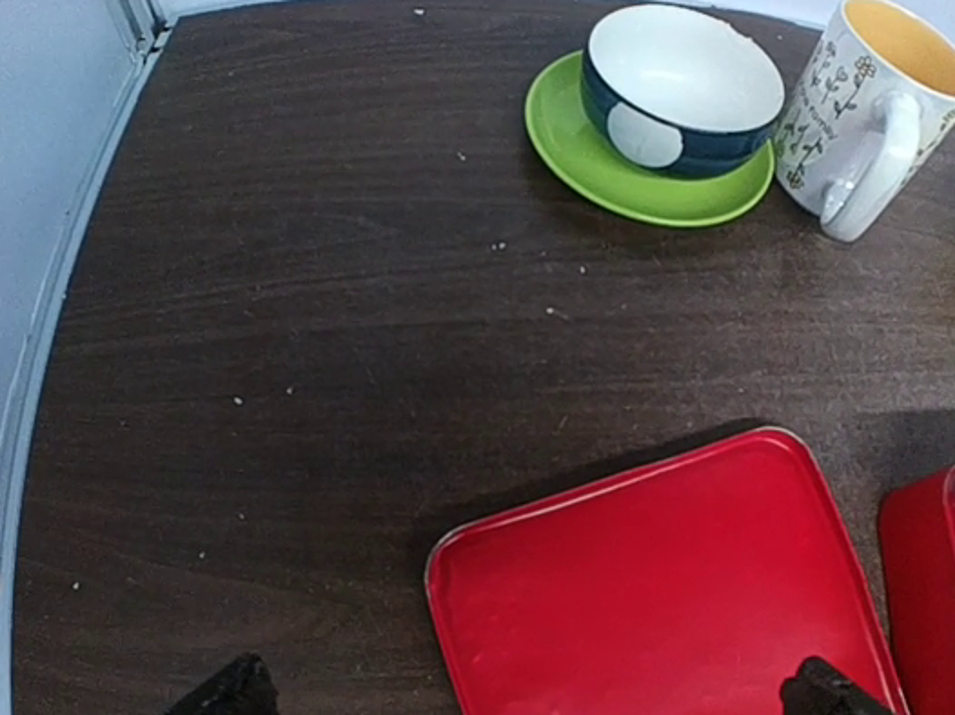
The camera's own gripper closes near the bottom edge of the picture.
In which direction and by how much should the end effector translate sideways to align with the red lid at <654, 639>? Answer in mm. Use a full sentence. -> Seen from the wrist camera, the red lid at <654, 639> is offset from the fingertips by 53 millimetres to the right.
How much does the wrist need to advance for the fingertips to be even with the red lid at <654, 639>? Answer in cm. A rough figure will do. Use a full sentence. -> Only counting the approach direction, the red lid at <654, 639> is forward of the fingertip plane by 11 centimetres.
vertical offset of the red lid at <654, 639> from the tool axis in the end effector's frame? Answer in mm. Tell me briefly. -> Shift 110 millimetres down.
